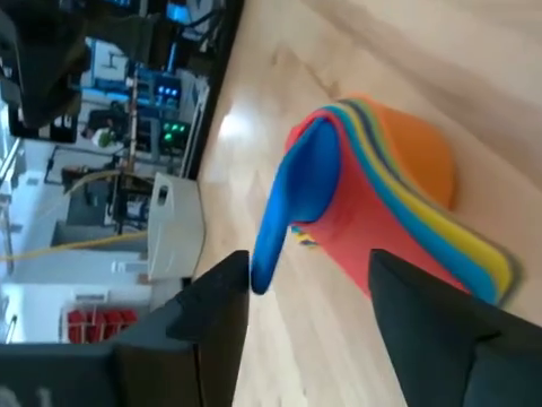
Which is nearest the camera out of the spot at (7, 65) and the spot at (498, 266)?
For the spot at (7, 65) versus the spot at (498, 266), closer to the camera is the spot at (498, 266).
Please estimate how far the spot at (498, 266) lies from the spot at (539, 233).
A straight line from the spot at (498, 266) to the spot at (539, 233) would be 2 inches long.
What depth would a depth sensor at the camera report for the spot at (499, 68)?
The spot at (499, 68) has a depth from the camera of 7 inches.
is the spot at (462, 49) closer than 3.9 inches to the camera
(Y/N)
N
